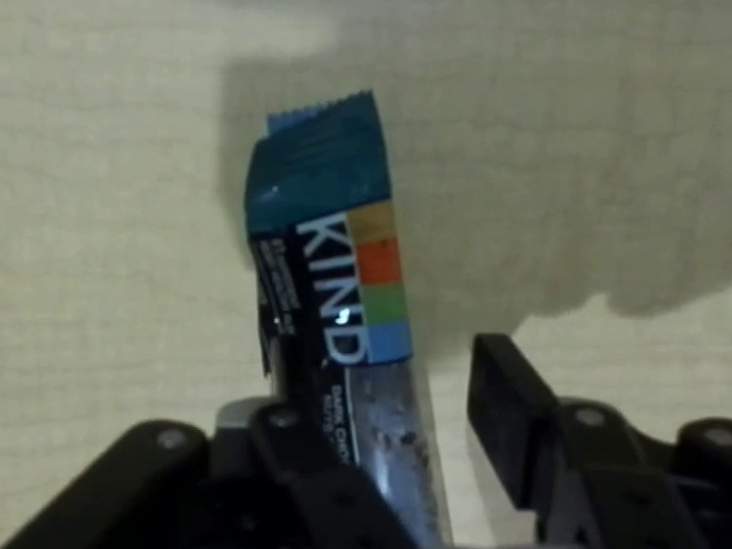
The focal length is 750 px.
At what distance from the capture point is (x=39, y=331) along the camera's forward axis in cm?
20.0

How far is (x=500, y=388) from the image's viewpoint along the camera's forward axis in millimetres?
157

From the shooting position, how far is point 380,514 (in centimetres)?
9.4

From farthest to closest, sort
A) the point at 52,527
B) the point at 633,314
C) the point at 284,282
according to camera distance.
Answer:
the point at 633,314 → the point at 284,282 → the point at 52,527

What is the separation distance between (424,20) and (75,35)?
3.51 inches

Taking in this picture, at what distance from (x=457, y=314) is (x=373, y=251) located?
0.114 feet

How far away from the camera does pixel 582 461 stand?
0.118 m

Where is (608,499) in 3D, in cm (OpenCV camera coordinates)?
(3.1, 2.9, 10.2)

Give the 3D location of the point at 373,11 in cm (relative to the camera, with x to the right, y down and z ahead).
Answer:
(0.1, -6.4, 19.0)

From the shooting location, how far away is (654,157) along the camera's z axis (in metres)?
0.193

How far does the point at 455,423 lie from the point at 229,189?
0.281 feet

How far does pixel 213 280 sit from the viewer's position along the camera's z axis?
199 mm

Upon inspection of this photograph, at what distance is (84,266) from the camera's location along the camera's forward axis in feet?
0.651

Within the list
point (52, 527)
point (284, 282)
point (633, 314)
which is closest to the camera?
point (52, 527)

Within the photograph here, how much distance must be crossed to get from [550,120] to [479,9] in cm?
3.2

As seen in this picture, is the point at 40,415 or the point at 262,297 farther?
the point at 40,415

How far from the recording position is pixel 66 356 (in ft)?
0.660

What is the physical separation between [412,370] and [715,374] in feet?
0.248

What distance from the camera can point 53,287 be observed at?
0.199 metres

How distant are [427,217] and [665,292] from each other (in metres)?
0.061

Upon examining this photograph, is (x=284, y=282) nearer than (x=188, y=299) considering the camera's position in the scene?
Yes

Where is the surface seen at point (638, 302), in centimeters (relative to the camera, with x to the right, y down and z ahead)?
(6.6, 0.7, 19.7)
